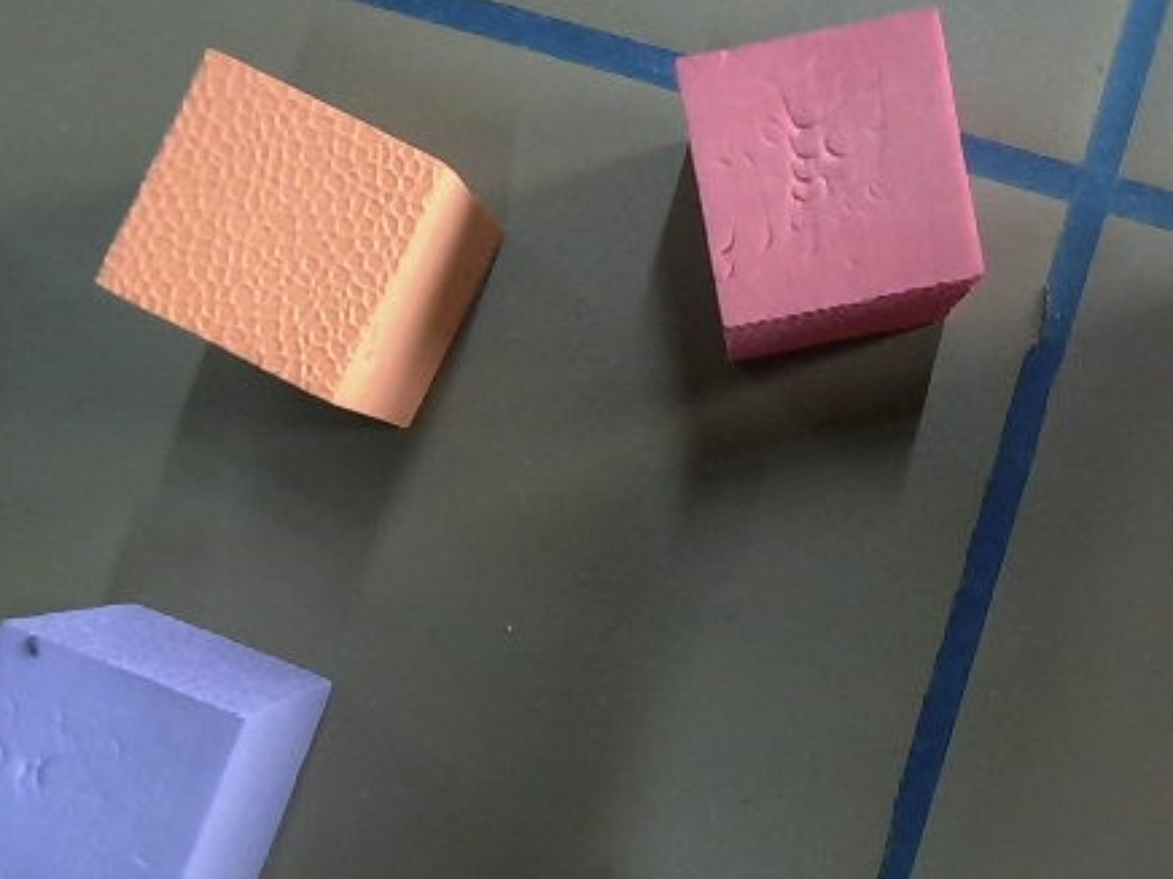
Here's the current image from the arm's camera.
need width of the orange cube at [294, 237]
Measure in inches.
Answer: Roughly 3.1 in.
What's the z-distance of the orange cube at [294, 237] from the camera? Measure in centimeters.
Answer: About 27.7 cm from the camera.
